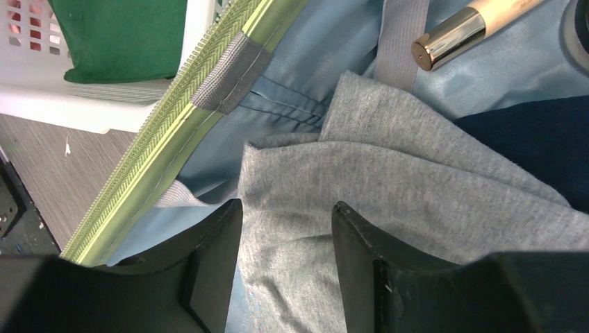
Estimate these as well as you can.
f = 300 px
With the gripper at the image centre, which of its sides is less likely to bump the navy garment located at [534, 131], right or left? left
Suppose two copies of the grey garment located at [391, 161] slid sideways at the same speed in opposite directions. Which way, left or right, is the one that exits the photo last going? left
